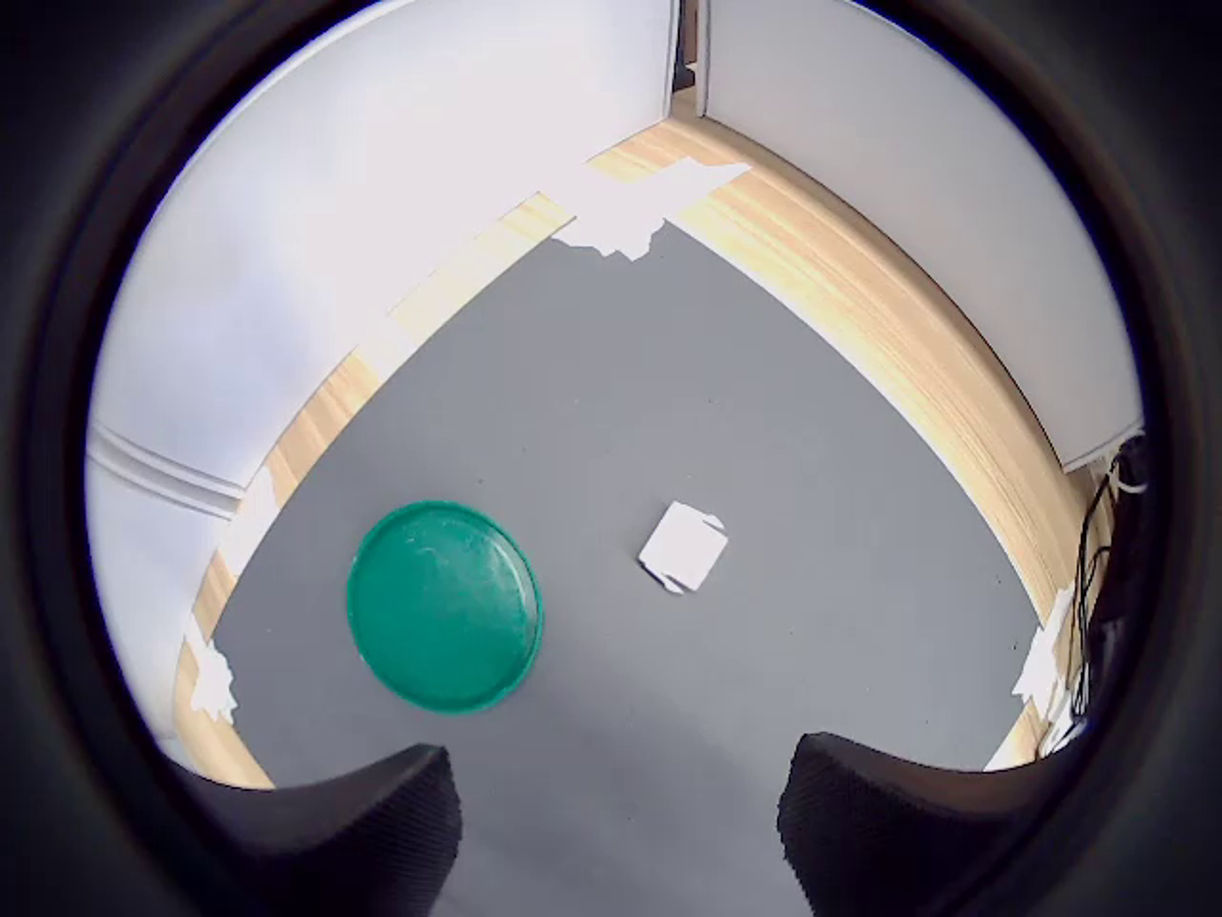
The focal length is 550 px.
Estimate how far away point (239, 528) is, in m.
0.21
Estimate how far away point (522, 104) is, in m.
0.18
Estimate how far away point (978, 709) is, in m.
0.18
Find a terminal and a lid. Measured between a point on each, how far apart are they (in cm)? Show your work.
Terminal: pixel (682, 549), depth ≈ 19.7 cm
Lid: pixel (443, 606), depth ≈ 19.9 cm
Gap across the image ≈ 9.5 cm
Depth gap = 19.9 - 19.7 = 0.2 cm
Total distance = √(gap across the image² + depth gap²) = √(9.5² + 0.2²) = 9.5 cm
